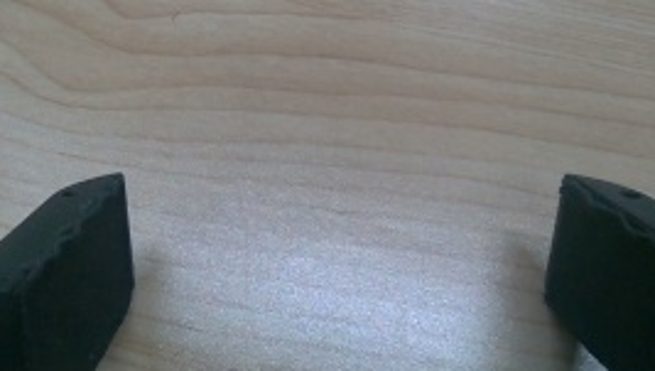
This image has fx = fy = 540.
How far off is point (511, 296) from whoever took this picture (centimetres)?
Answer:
10.6 centimetres
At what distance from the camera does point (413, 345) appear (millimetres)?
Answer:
101 millimetres
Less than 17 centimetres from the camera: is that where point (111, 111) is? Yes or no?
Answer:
Yes
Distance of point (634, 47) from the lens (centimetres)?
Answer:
13.5 centimetres
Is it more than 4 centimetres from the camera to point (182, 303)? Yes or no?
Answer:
Yes
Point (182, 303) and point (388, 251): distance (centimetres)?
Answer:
4.2 centimetres
